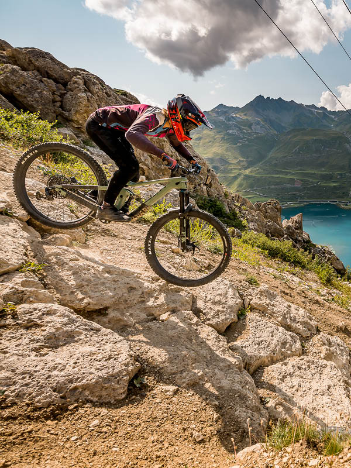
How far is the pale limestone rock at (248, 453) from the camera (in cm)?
246.0
